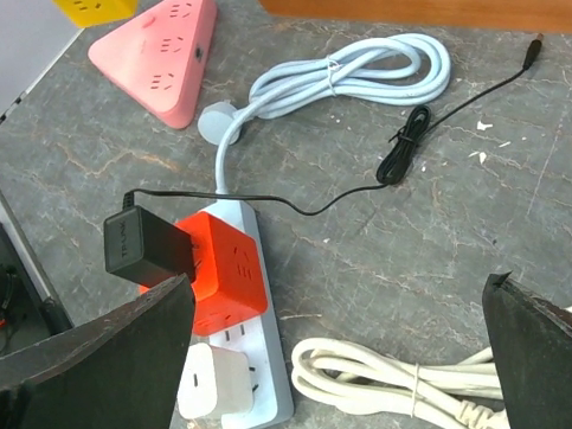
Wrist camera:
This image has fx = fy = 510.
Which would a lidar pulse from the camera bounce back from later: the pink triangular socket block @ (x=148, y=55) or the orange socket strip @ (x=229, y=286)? the pink triangular socket block
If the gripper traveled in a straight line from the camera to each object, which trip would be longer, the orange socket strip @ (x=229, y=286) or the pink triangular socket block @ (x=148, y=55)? the pink triangular socket block
